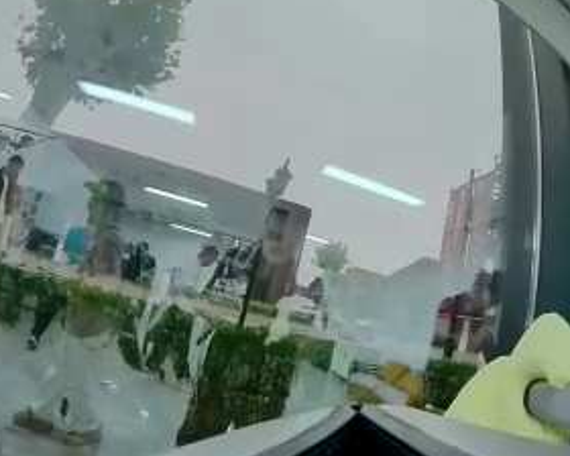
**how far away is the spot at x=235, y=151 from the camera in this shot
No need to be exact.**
77 centimeters.

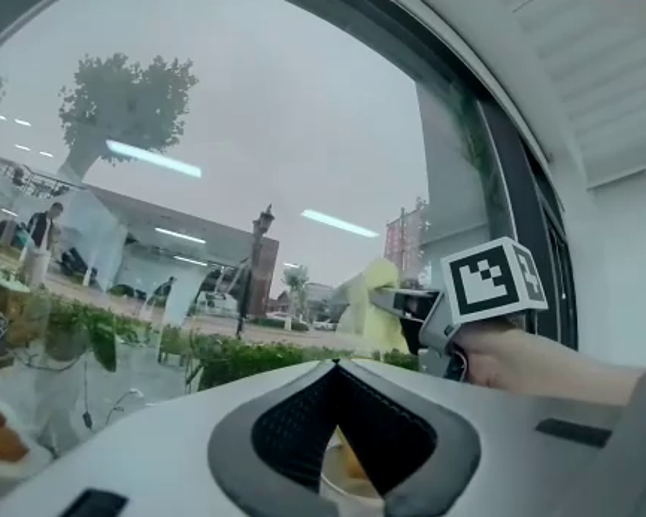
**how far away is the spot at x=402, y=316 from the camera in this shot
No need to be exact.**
23 centimeters.

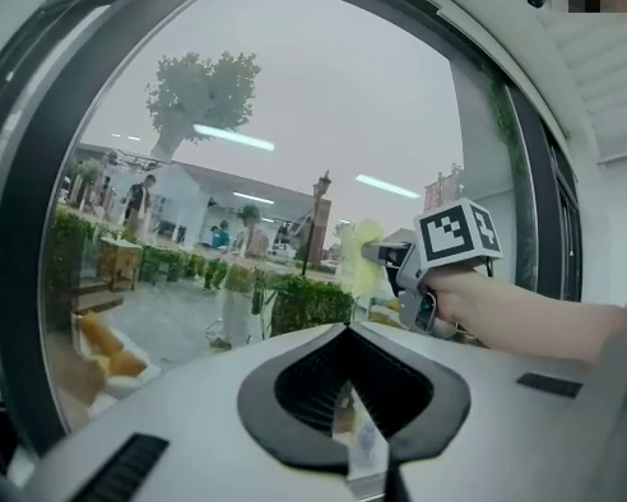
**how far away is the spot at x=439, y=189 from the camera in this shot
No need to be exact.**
66 centimeters.

